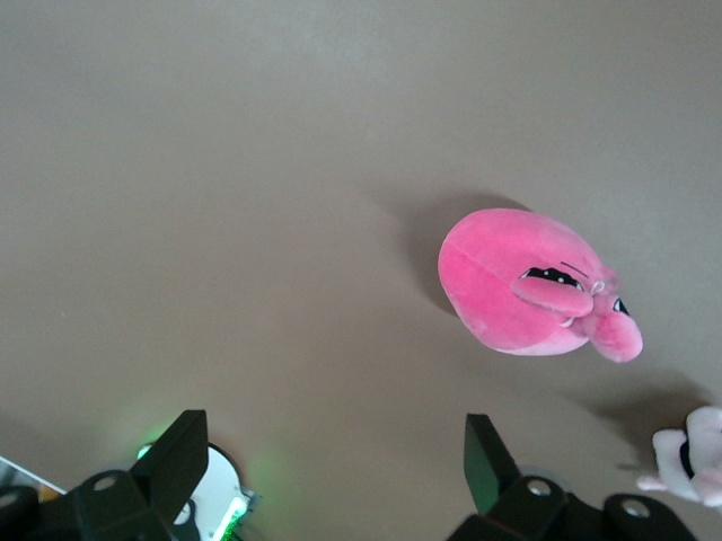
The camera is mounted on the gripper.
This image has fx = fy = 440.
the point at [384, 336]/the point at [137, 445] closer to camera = point at [384, 336]
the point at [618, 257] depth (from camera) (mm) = 513
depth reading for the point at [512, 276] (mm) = 401
